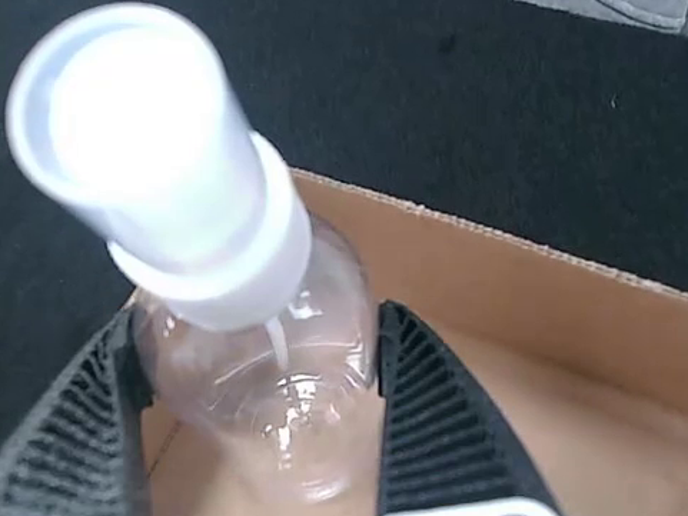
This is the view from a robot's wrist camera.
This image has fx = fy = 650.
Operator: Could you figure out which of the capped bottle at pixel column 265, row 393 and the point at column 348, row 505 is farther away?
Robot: I think the point at column 348, row 505.
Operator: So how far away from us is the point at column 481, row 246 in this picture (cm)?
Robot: I'd estimate 17.4 centimeters.
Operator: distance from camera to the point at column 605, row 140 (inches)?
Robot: Close to 9.9 inches.
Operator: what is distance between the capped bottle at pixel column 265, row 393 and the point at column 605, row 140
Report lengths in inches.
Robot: It's about 7.5 inches.
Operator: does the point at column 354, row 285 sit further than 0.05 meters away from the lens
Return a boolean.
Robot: True
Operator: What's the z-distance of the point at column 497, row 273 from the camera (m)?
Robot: 0.179 meters from the camera.
